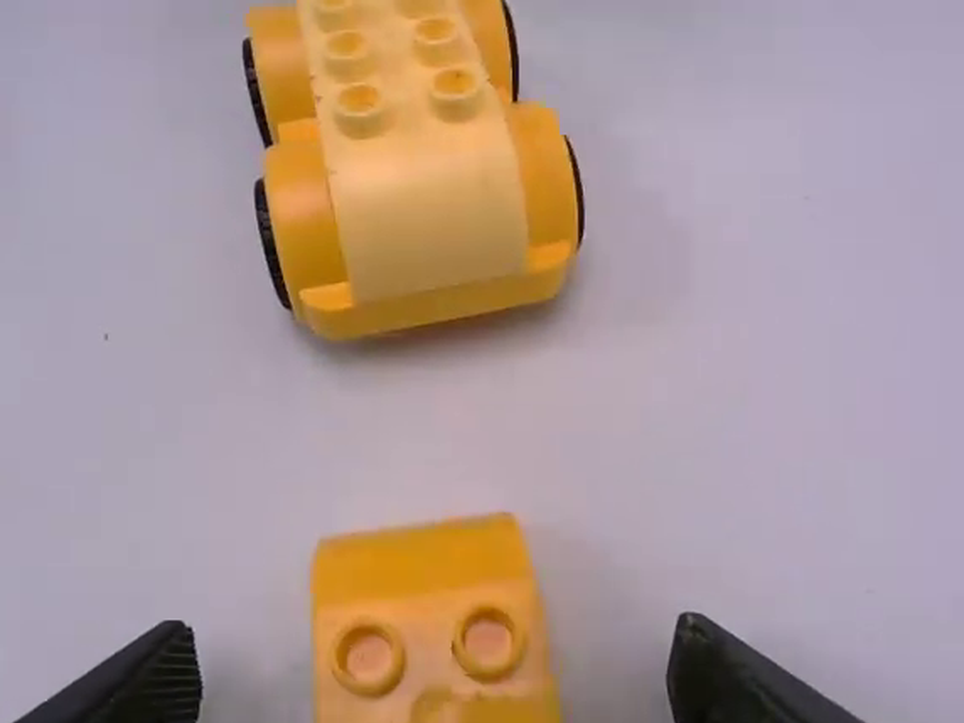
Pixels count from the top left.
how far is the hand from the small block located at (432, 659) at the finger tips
1.3 cm.
